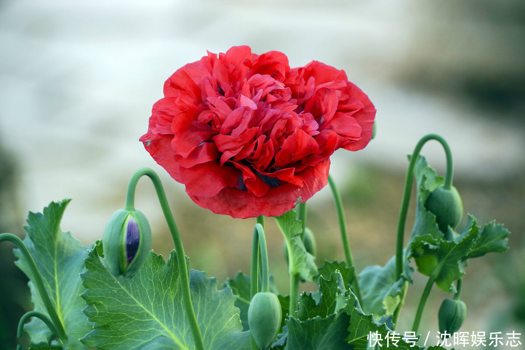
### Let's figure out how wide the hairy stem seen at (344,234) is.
approx. 0.003 m

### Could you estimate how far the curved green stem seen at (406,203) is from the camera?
approx. 0.374 m

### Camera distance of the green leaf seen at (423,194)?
approx. 0.384 m

